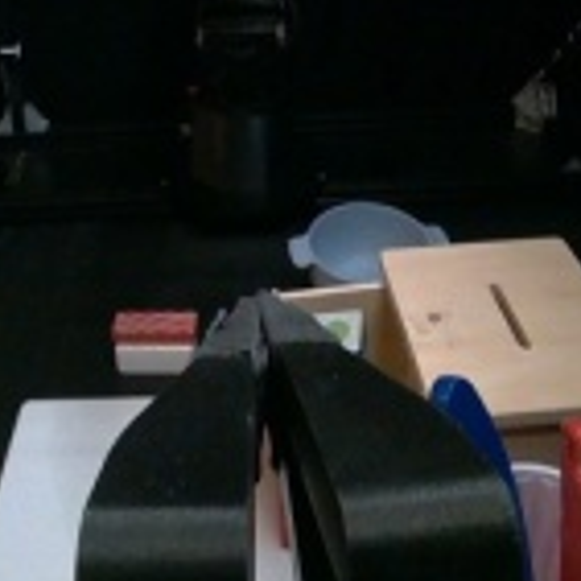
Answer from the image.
What's the distance to the point at (x=84, y=348) from the camera position? (Unit: centimeters) Round it.
I'd say 60 cm.
Which of the point at (x=199, y=224) and the point at (x=26, y=504) is the camera farther from?
The point at (x=199, y=224).
Distance of the point at (x=409, y=368) from the lens? (Unit: centimeters) Round it.
I'd estimate 45 cm.
